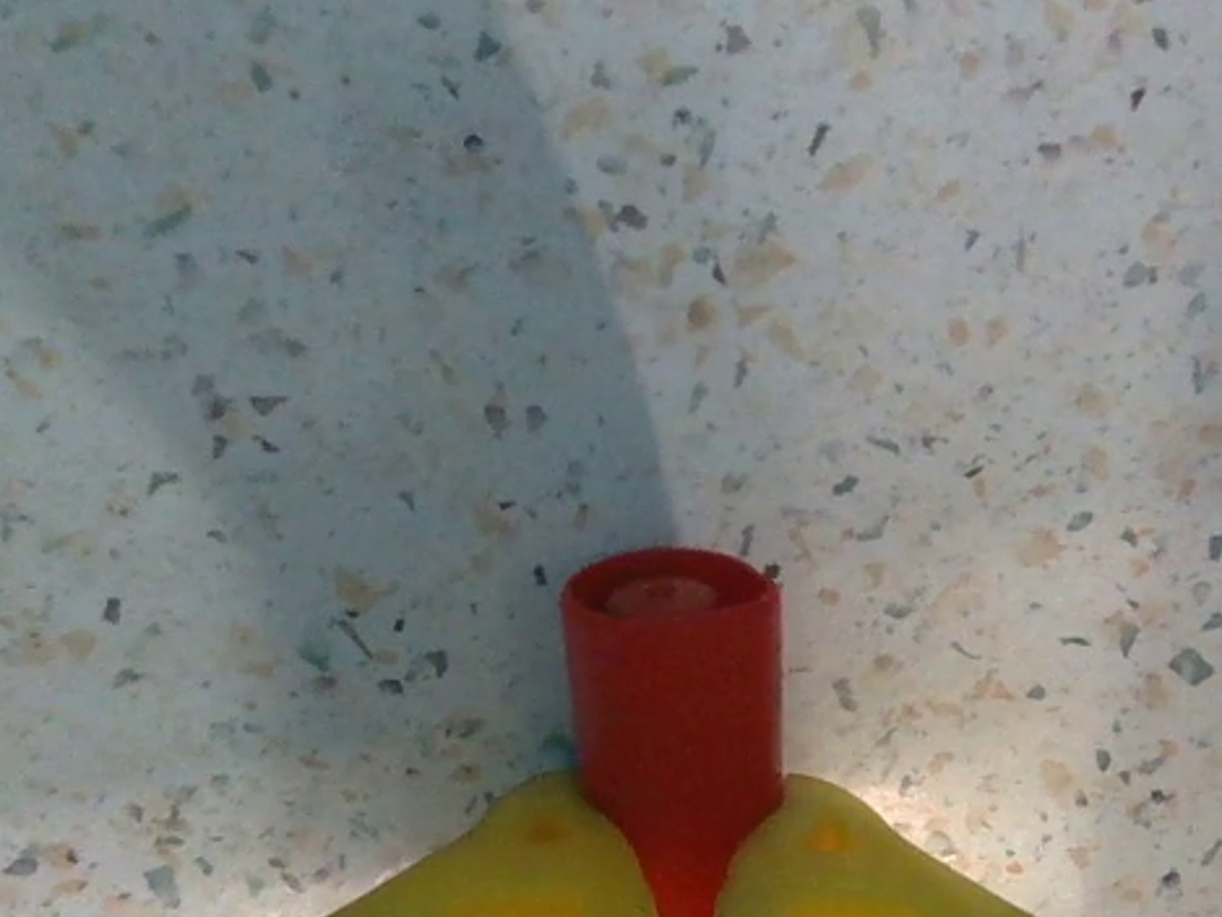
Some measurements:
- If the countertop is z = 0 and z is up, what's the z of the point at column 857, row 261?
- about 0.0 cm
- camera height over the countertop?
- about 8.4 cm
